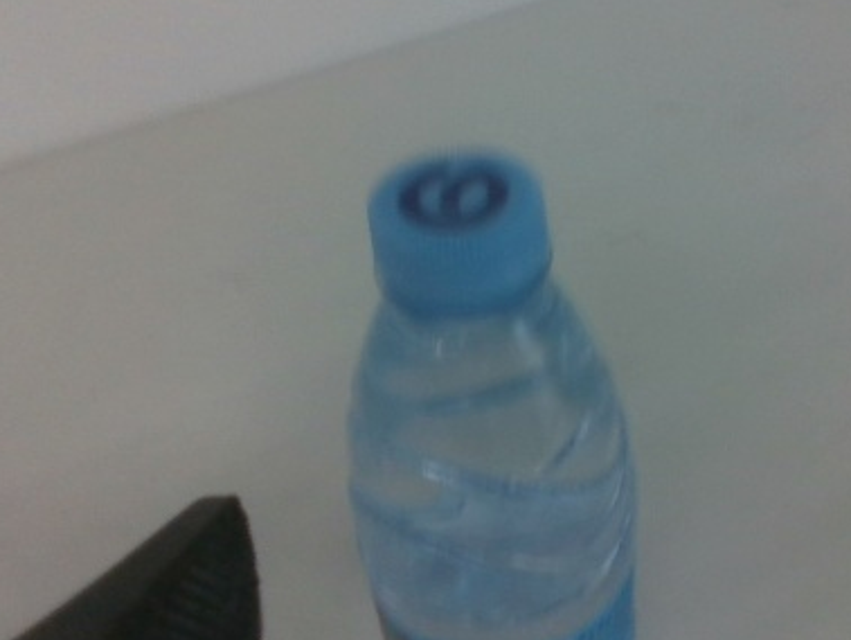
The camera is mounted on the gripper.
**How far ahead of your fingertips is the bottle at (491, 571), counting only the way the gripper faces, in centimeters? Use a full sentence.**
Counting only the direction the gripper points, the bottle at (491, 571) is ahead of the jaw tips by 8.5cm.

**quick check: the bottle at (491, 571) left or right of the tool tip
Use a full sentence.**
In the photo, the bottle at (491, 571) is found to the left of the gripper.

